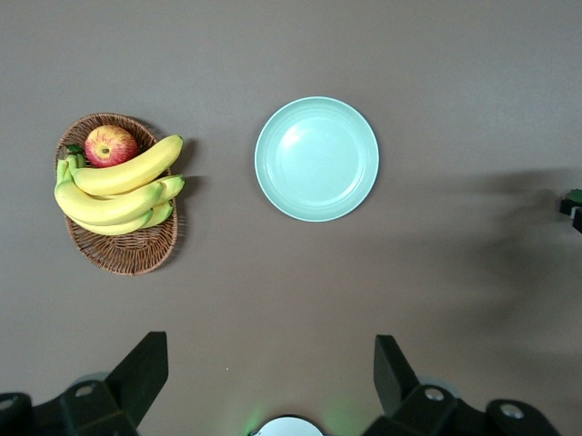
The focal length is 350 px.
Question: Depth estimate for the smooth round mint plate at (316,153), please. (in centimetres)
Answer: Roughly 58.1 cm.

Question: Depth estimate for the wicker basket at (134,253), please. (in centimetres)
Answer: Roughly 64.2 cm.

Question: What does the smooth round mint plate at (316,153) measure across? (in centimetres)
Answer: Roughly 19.8 cm.

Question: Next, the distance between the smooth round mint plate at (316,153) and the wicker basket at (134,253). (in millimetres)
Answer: Roughly 375 mm.

